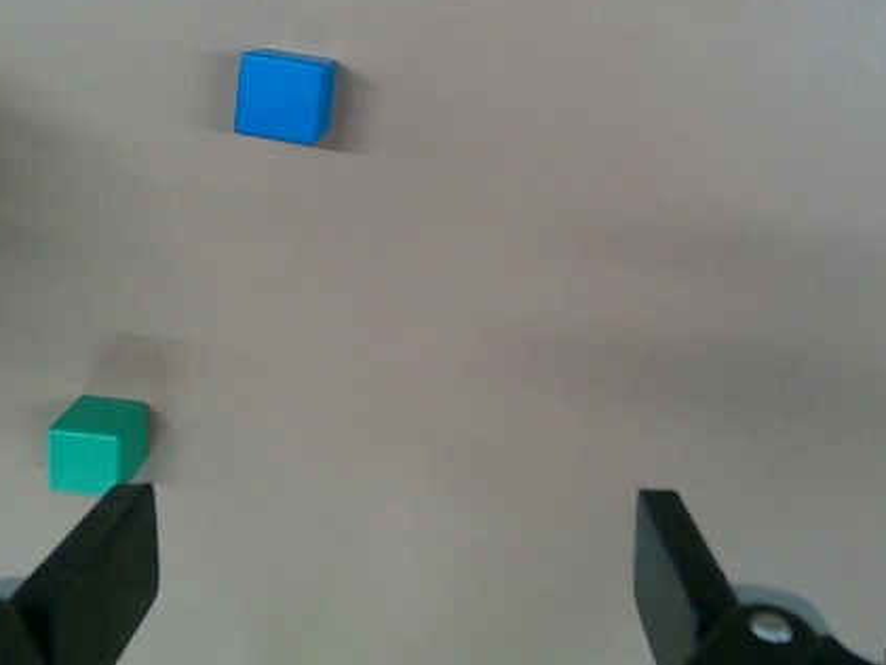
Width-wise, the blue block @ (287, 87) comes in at 6 cm.
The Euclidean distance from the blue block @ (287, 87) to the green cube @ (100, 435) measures 28 cm.
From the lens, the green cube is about 55 cm away.
